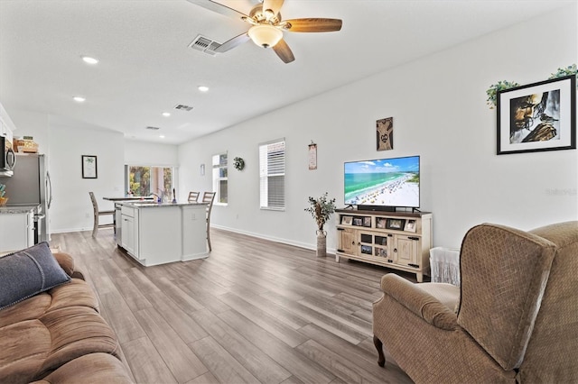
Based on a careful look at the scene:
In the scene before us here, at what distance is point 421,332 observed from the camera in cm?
139

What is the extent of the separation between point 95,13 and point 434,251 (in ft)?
14.1

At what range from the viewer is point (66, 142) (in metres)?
7.43

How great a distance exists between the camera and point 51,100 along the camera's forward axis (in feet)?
17.4

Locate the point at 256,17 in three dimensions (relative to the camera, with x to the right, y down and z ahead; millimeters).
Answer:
(-288, -1529, 2465)

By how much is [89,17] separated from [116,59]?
0.91 m

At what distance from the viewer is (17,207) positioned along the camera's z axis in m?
3.80

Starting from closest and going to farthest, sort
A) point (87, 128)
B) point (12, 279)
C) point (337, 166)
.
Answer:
1. point (12, 279)
2. point (337, 166)
3. point (87, 128)

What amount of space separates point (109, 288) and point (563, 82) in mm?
5204

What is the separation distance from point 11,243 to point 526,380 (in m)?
5.05

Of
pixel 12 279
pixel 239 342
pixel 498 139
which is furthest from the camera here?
pixel 498 139

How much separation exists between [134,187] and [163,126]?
328 cm

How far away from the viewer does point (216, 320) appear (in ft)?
8.10

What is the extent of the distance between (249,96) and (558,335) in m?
5.01

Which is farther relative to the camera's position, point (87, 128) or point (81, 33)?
point (87, 128)

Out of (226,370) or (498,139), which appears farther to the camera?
(498,139)

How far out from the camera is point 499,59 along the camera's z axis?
309 cm

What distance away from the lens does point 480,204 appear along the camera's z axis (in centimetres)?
324

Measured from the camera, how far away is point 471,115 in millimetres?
3285

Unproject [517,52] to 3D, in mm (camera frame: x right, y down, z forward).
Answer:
(2411, -1469, 2967)

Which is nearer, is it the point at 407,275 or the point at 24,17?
the point at 24,17

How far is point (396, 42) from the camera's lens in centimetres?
333

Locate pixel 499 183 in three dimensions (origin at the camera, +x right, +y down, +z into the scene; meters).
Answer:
(2.31, -0.09, 3.09)
